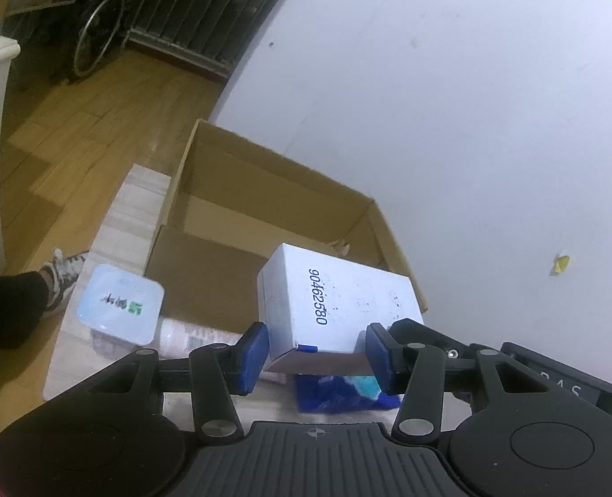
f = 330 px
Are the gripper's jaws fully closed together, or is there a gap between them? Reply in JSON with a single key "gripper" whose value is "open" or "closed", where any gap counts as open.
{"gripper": "open"}
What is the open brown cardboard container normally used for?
Storing or shipping things
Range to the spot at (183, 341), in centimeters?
Approximately 25 cm.
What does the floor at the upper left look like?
Brown wood-look planks
